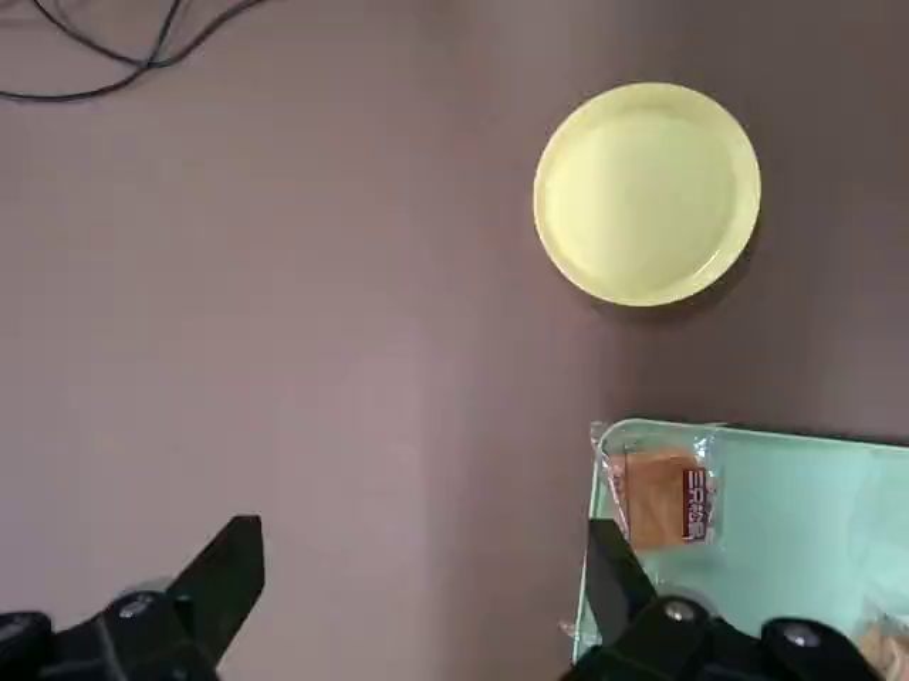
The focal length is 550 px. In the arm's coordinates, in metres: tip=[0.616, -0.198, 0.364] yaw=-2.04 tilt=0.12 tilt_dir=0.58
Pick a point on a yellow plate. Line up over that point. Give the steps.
Yellow plate: at (648, 180)
Going straight down, the gripper lands at: (495, 377)
Offset right in the image: about 0.132 m
Offset up in the image: about 0.175 m
Image right, in the arm's axes = (cos(yaw), sin(yaw)) = (cos(-2.04), sin(-2.04)) = (-0.452, -0.892)
Image up, in the arm's axes = (-sin(yaw), cos(yaw)) = (0.892, -0.452)
Move = offset right * image right + offset up * image up = 0.132 * (-0.452, -0.892) + 0.175 * (0.892, -0.452) = (0.096, -0.197) m
Goal = tip + move = (0.616, -0.198) + (0.096, -0.197) = (0.712, -0.395) m
Distance to move = sqrt(0.096^2 + (-0.197)^2) = 0.219 m
Already lined up (within 0.02 m)? 0.219 >= 0.02, so no
